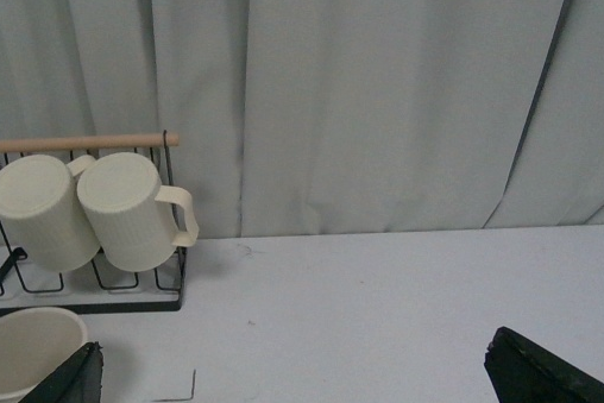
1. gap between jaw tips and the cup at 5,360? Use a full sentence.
The cup at 5,360 is located 35.8 cm from the end effector's fingertips.
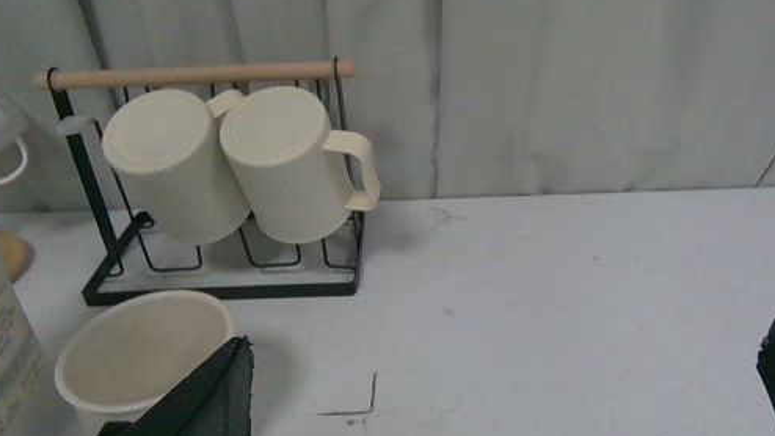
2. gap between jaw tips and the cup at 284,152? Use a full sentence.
The cup at 284,152 is located 33.8 cm from the end effector's fingertips.
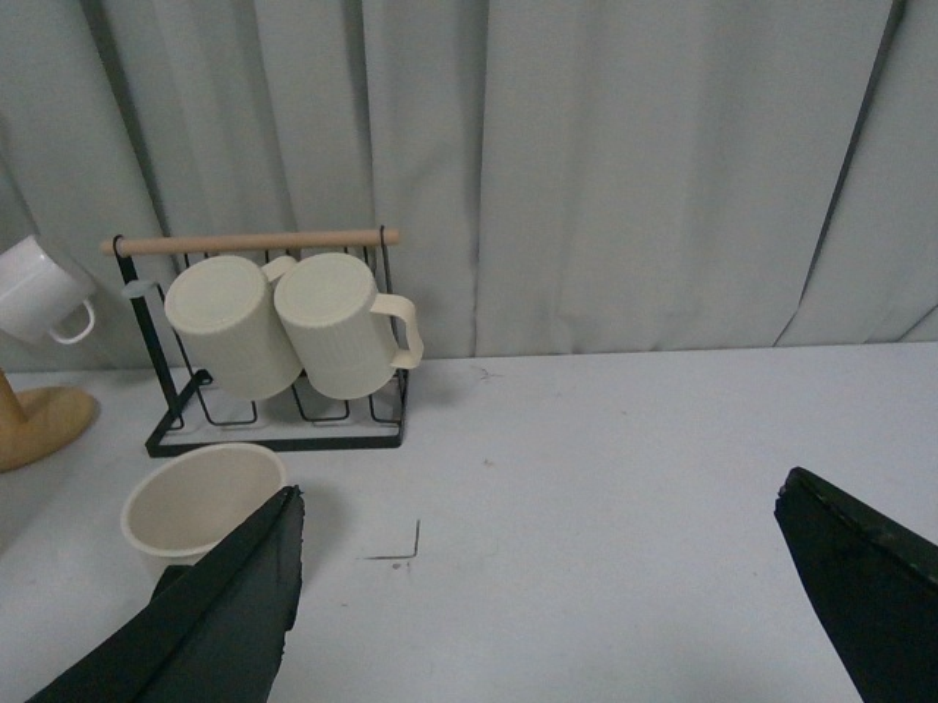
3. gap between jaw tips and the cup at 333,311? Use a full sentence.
The cup at 333,311 is located 34.1 cm from the end effector's fingertips.
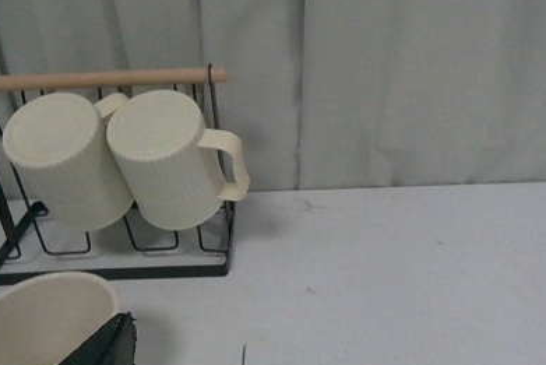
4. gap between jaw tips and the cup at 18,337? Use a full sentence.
The cup at 18,337 is located 35.6 cm from the end effector's fingertips.
